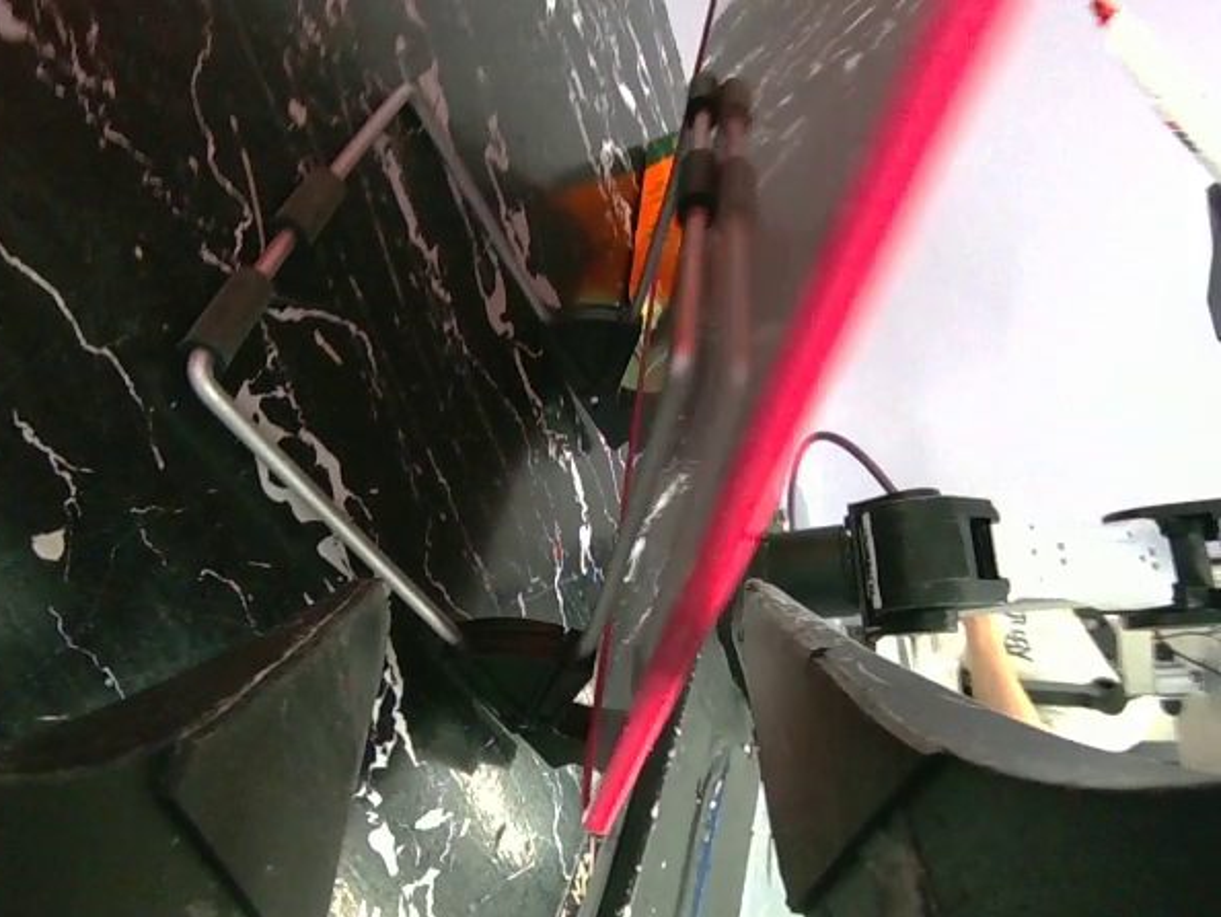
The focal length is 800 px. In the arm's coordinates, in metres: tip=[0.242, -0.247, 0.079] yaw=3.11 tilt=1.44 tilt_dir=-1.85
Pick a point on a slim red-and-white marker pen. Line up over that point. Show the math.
Slim red-and-white marker pen: at (1176, 97)
Spot straight below the gripper: (555, 604)
Gap right in the image ≈ 0.087 m
Gap up in the image ≈ 0.150 m
Image right, in the arm's axes = (cos(yaw), sin(yaw)) = (cos(3.11), sin(3.11)) = (-1.000, 0.032)
Image up, in the arm's axes = (-sin(yaw), cos(yaw)) = (-0.032, -1.000)
Move = gap right × image right + gap up × image up = 0.087 × (-1.000, 0.032) + 0.150 × (-0.032, -1.000) = (-0.092, -0.147) m
Target = tip + move = (0.242, -0.247) + (-0.092, -0.147) = (0.150, -0.394) m
Distance to move = √((-0.092)² + (-0.147)²) = 0.173 m
Lined up before the move (within 0.02 m)? 0.173 ≥ 0.02, so no
